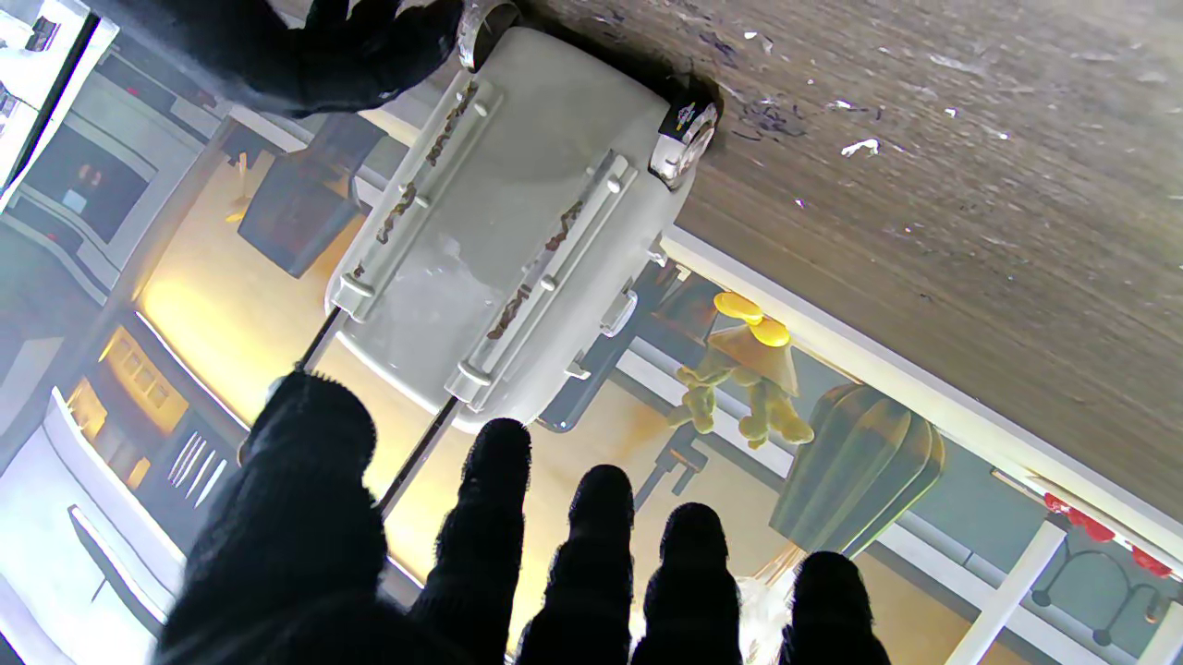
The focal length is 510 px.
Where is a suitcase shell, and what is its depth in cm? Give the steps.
Position in the image: (499, 252)
Opposite edges: (415, 400), (618, 72)
Span in pixels = sqrt((618 - 415)^2 + (400 - 72)^2) = 386 px
Real span: about 26.8 cm
Depth = focal length * real span / span in pixels = 510 * 26.8 / 386 = 35.4 cm
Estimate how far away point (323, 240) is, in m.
0.751
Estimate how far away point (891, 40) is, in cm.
21.9
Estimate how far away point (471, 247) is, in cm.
36.5
